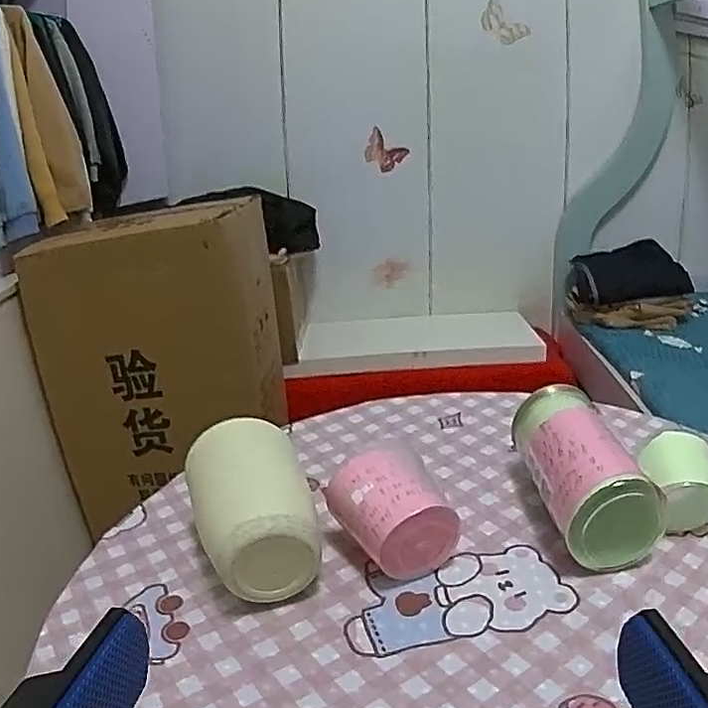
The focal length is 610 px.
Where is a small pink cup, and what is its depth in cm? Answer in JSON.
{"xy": [384, 497], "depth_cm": 35.7}
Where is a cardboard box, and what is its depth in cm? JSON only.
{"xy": [291, 269], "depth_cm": 146.9}
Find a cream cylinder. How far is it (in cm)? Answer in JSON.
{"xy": [258, 528], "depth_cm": 32.3}
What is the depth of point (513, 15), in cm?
135.3
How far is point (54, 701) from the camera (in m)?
0.078
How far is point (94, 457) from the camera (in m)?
1.175
